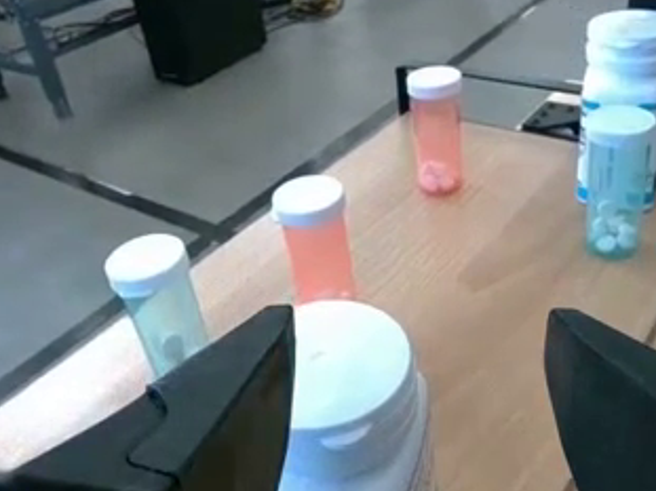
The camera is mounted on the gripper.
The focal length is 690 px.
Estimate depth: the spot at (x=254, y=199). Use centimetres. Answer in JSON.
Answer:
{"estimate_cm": 232.8}
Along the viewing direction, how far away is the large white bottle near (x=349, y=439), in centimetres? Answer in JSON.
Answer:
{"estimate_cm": 13.4}
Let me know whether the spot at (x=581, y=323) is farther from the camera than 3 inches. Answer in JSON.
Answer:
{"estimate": true}
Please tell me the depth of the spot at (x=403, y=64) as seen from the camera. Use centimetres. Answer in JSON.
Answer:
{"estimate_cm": 307.3}
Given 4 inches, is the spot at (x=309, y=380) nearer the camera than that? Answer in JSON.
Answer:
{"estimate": false}
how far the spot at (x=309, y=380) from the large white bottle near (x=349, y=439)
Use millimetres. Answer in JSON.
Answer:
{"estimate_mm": 15}
